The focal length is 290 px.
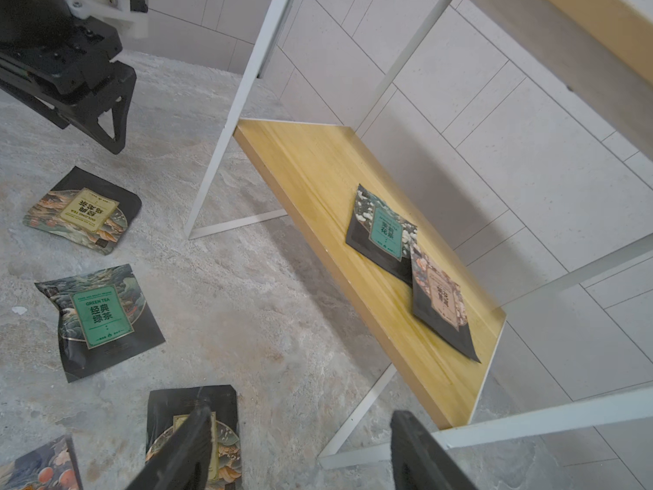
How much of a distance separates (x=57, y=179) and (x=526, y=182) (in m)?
0.665

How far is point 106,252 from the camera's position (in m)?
0.288

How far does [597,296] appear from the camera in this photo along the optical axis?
49.7 centimetres

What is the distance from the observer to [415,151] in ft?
1.989

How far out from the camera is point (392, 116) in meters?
0.619

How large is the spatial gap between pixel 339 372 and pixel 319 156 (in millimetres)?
246

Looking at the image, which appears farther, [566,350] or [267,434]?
[566,350]

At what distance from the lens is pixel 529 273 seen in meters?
0.541

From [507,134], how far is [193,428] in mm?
593

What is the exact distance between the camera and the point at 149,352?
10.18 inches

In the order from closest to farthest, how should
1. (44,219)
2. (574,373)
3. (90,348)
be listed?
(90,348), (44,219), (574,373)

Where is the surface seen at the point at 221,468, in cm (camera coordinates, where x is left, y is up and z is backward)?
(9.1, -18.0, -23.8)

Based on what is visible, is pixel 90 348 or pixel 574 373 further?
pixel 574 373

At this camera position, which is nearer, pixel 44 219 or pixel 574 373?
pixel 44 219

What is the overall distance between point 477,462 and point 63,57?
611mm

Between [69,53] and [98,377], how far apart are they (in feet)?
0.782

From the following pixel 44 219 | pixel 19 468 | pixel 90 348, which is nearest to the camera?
pixel 19 468

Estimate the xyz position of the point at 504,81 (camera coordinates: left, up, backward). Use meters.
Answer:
(-0.282, 0.243, -0.507)

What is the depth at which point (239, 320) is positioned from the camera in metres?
0.332

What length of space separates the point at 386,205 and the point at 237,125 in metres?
0.167

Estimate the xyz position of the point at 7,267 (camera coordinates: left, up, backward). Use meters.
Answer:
(0.282, -0.018, -0.232)

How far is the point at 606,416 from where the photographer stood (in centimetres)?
14.8

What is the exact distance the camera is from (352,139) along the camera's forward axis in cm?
39.2
